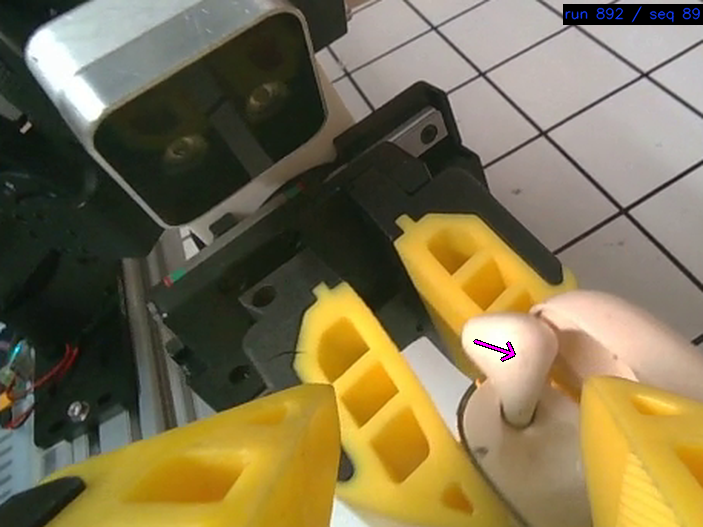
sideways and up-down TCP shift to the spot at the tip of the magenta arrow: right 0.010m, then up 0.002m
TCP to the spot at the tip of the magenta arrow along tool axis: 0.011m
